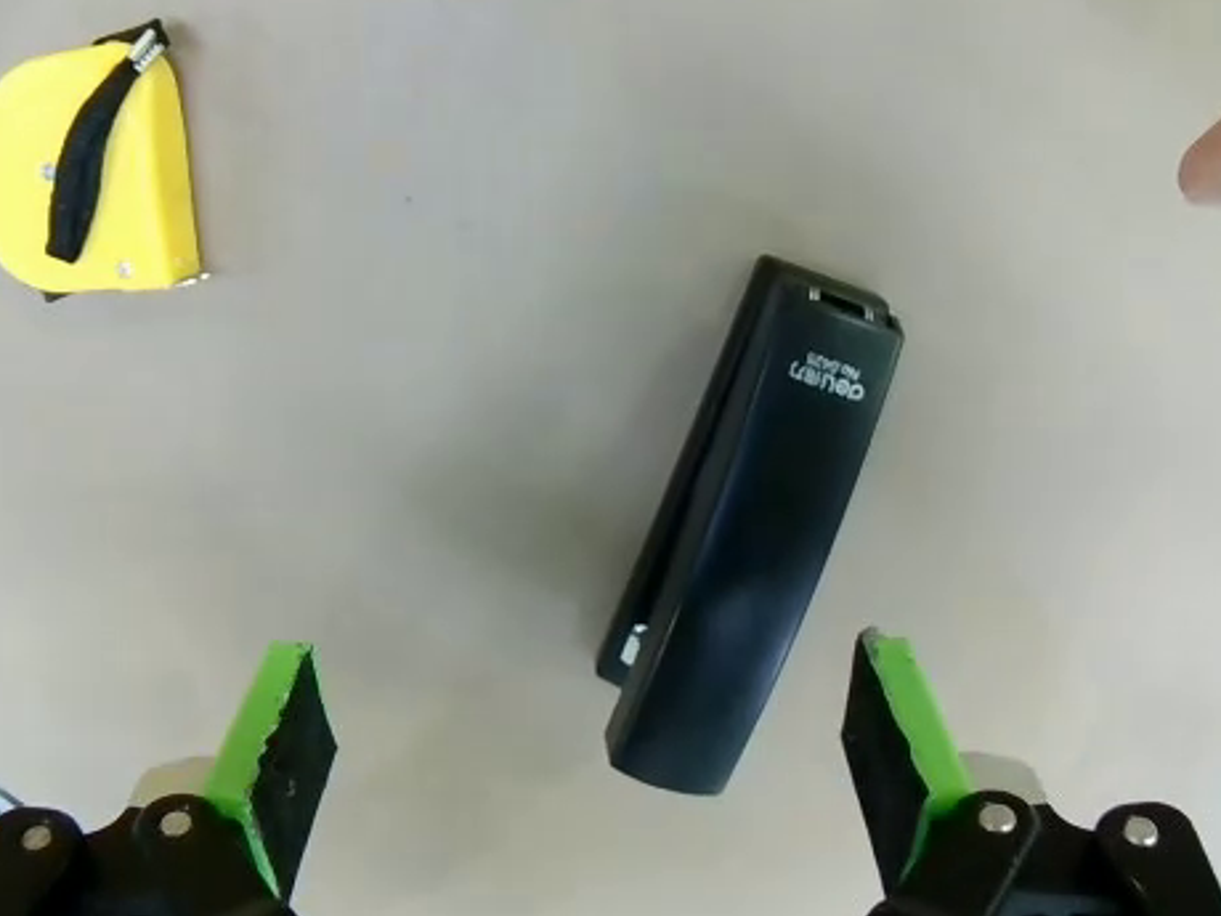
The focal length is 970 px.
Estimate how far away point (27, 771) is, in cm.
28.9
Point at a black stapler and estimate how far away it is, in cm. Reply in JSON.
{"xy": [720, 588], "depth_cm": 19.4}
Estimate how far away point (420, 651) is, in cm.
25.8
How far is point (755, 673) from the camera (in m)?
0.20
